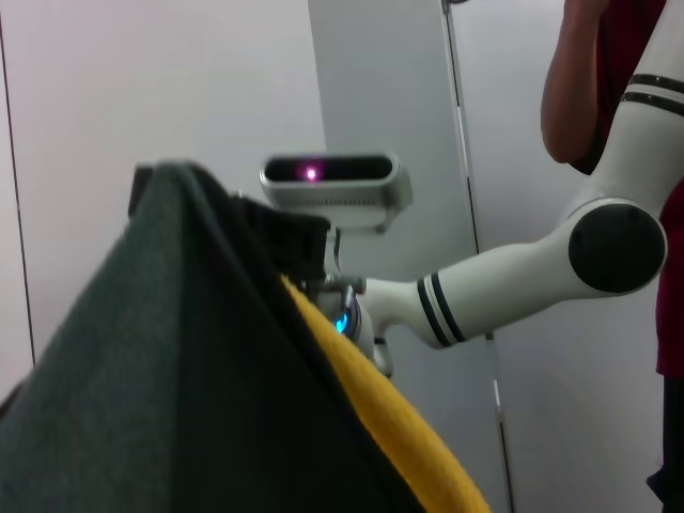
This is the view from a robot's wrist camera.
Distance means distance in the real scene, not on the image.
Q1. What is the distance between point (416, 125) and point (371, 122), measured point to point? Round it.
A1. 0.1 m

Q2. What is the distance between point (569, 477) and point (604, 375), measured point to point? Round it.
A2. 0.2 m

Q3. What is the distance between point (521, 448) and point (364, 59), measured point to point? Round it.
A3. 0.9 m

Q4. How far back from the lens is point (364, 59)? Round it.
A4. 1.4 m

